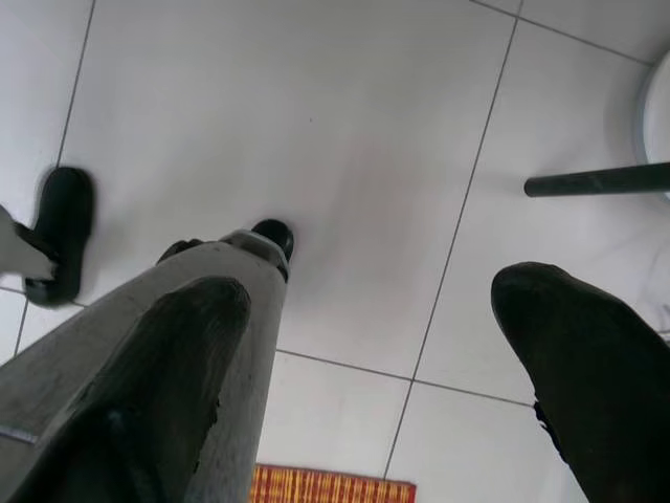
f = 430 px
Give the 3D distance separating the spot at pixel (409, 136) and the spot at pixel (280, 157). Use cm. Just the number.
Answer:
19.5
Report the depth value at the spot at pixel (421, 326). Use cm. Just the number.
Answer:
65.9
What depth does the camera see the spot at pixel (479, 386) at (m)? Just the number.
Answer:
0.680
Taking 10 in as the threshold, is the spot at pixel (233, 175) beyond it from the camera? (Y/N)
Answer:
Y
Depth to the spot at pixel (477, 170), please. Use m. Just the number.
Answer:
0.646
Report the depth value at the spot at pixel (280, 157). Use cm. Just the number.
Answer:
60.6
